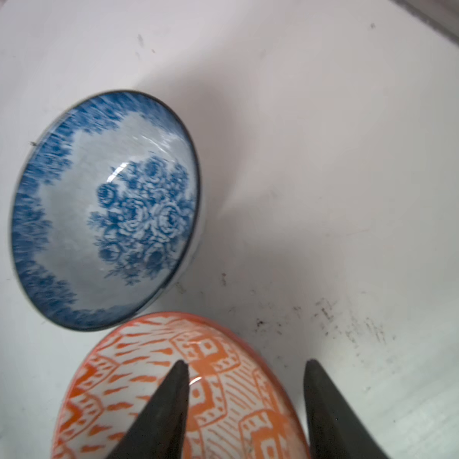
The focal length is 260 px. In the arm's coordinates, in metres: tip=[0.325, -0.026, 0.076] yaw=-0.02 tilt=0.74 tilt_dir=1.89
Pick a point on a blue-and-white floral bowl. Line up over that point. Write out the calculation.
Blue-and-white floral bowl: pixel (107, 207)
Spot straight below the gripper: (248, 368)
Offset right in the picture ≈ -0.113 m
Offset up in the picture ≈ 0.081 m
Picture right, in the arm's axes = (cos(yaw), sin(yaw)) = (cos(-0.02), sin(-0.02)) = (1.000, -0.020)
Picture up, in the arm's axes = (-sin(yaw), cos(yaw)) = (0.020, 1.000)
Move = offset right × picture right + offset up × picture up = -0.113 × (1.000, -0.020) + 0.081 × (0.020, 1.000) = (-0.111, 0.083) m
New position = tip + move = (0.325, -0.026) + (-0.111, 0.083) = (0.214, 0.057) m
Length of the move = √((-0.111)² + 0.083²) = 0.139 m
Already lined up (within 0.02 m)? 0.139 ≥ 0.02, so no
